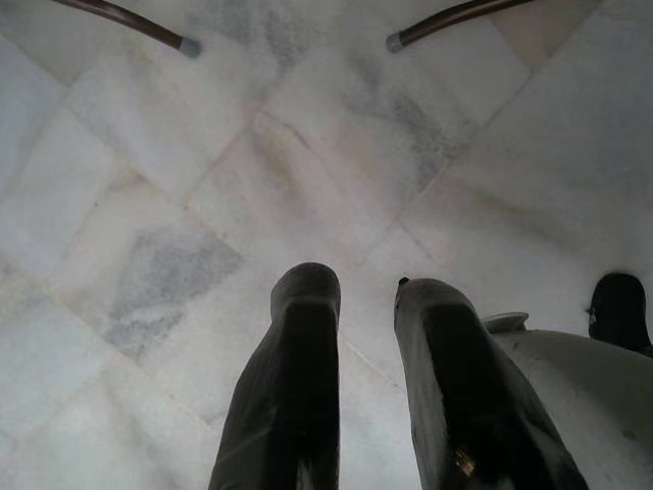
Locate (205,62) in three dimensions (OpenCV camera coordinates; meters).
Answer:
(-0.202, -0.291, 0.657)

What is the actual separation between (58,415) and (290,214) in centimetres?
51.6

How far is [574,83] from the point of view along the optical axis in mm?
606

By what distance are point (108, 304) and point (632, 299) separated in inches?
31.63

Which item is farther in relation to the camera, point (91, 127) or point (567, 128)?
point (91, 127)

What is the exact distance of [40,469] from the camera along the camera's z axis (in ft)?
2.245

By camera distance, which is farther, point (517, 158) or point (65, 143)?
point (65, 143)

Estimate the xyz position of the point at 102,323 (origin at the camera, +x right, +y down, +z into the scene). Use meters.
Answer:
(-0.378, 0.131, 0.677)

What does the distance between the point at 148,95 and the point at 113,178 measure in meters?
0.147

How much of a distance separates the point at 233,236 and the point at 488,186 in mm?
400

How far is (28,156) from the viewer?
0.687 m

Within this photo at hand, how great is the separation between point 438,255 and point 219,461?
1.923 feet

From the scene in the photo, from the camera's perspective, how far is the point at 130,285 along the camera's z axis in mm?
672

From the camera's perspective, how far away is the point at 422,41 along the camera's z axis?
0.626 m

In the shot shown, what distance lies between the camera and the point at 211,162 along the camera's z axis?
658 mm

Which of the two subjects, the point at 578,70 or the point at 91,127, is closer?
the point at 578,70

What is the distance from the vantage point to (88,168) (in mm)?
677

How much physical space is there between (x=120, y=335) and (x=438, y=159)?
0.582 m

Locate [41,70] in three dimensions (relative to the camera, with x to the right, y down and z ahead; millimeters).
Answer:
(-487, -291, 686)

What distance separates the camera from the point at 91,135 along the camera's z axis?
67.6cm

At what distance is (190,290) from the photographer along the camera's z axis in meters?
0.662
